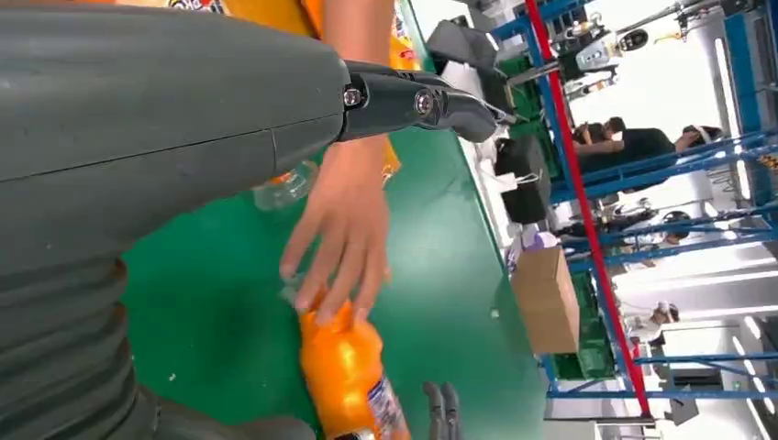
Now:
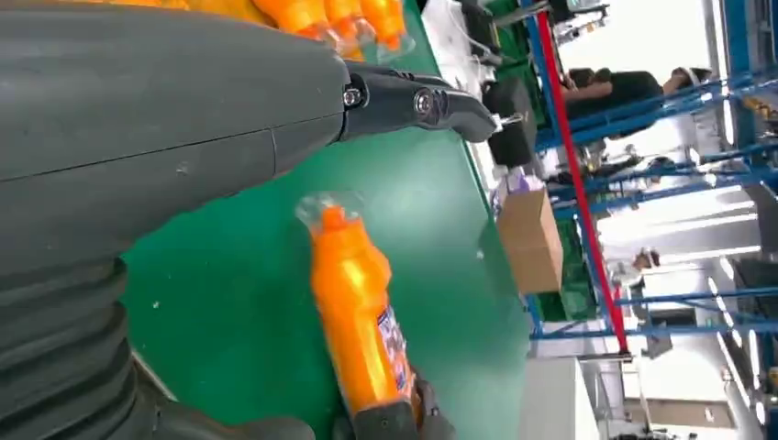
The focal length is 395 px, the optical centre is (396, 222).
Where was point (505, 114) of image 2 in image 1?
[520, 173]
